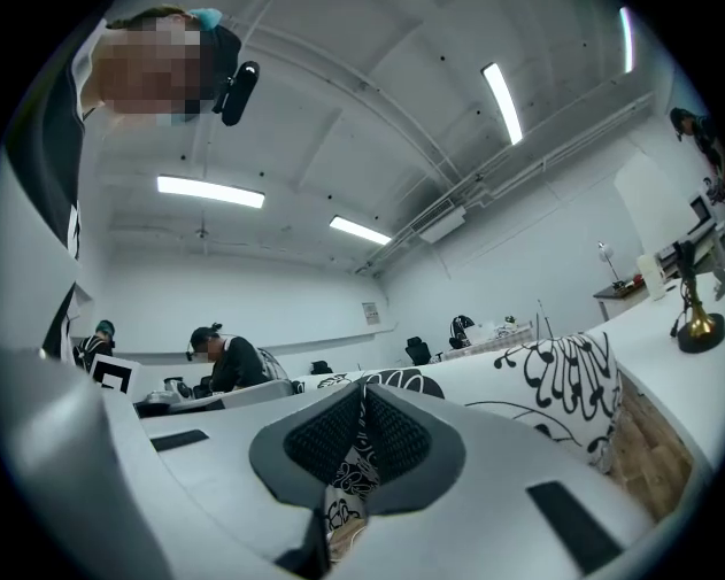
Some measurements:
Looking at this photo, what's the depth of pixel <456, 333> (m)? No need to be exact.

2.1 m

I'd like to know how much farther pixel <368, 304> is than pixel <355, 152> from where the camera is. I need it in m. No need to be exact.

2.1 m

Find the real distance, not the image one, between pixel <376, 147> and pixel <368, 304>. I need it in m. No need to be exact.

3.2 m

Is the camera closer to pixel <370, 211> than to pixel <376, 147>?

no

How do pixel <379, 241> and pixel <331, 277> compare, which is closer to the camera?

pixel <379, 241>

